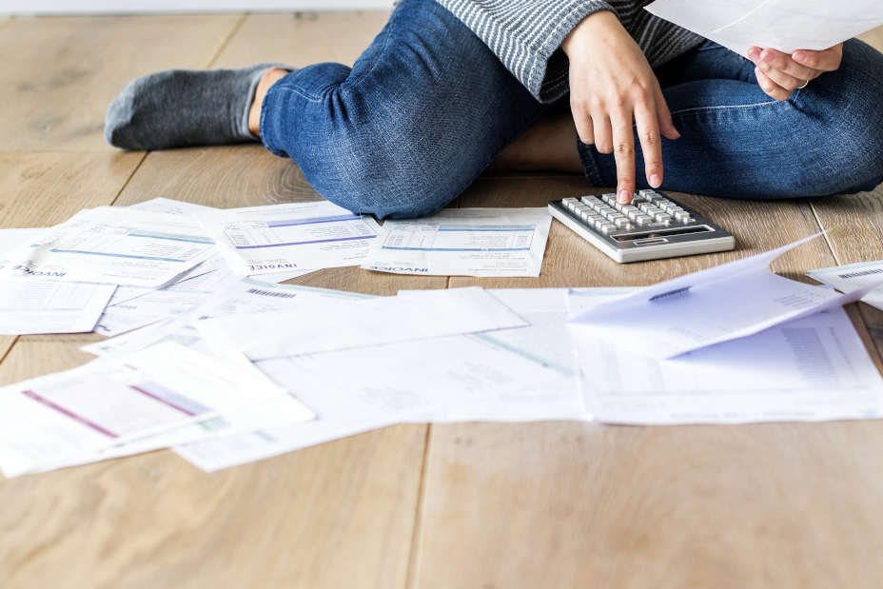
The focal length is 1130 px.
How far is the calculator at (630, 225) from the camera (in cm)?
111.5
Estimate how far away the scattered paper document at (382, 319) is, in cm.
94.2
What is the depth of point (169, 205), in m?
1.24
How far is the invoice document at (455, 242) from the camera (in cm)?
112.4
